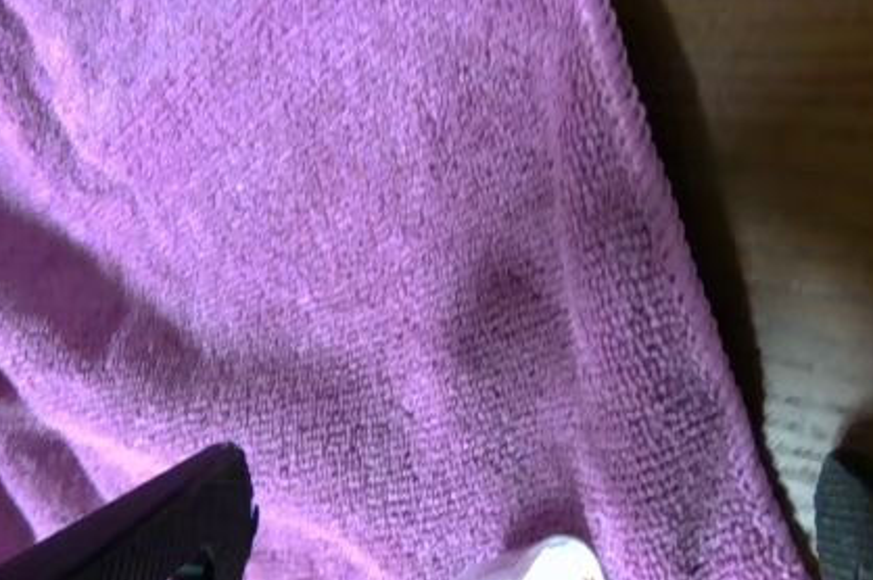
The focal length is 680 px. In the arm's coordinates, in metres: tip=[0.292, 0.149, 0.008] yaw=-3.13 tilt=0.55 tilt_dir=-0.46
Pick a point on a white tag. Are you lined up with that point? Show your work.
White tag: pixel (550, 570)
Going straight down, the gripper lands at: (573, 454)
Offset right in the image ≈ -0.003 m
Offset up in the image ≈ -0.022 m
Image right, in the arm's axes = (cos(yaw), sin(yaw)) = (cos(-3.13), sin(-3.13)) = (-1.000, -0.012)
Image up, in the arm's axes = (-sin(yaw), cos(yaw)) = (0.012, -1.000)
Move = offset right * image right + offset up * image up = -0.003 * (-1.000, -0.012) + (-0.022) * (0.012, -1.000) = (0.003, 0.022) m
Target = tip + move = (0.292, 0.149) + (0.003, 0.022) = (0.295, 0.171) m
Distance to move = sqrt(0.003^2 + 0.022^2) = 0.022 m
Lined up (within 0.02 m)? 0.022 >= 0.02, so no
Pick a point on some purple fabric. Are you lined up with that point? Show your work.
Purple fabric: pixel (268, 190)
Going straight down, the gripper lands at: (573, 454)
Offset right in the image ≈ -0.072 m
Offset up in the image ≈ 0.038 m
Image right, in the arm's axes = (cos(yaw), sin(yaw)) = (cos(-3.13), sin(-3.13)) = (-1.000, -0.012)
Image up, in the arm's axes = (-sin(yaw), cos(yaw)) = (0.012, -1.000)
Move = offset right * image right + offset up * image up = -0.072 * (-1.000, -0.012) + 0.038 * (0.012, -1.000) = (0.072, -0.037) m
Target = tip + move = (0.292, 0.149) + (0.072, -0.037) = (0.364, 0.112) m
Distance to move = sqrt(0.072^2 + (-0.037)^2) = 0.081 m
Lined up (within 0.02 m)? 0.081 >= 0.02, so no
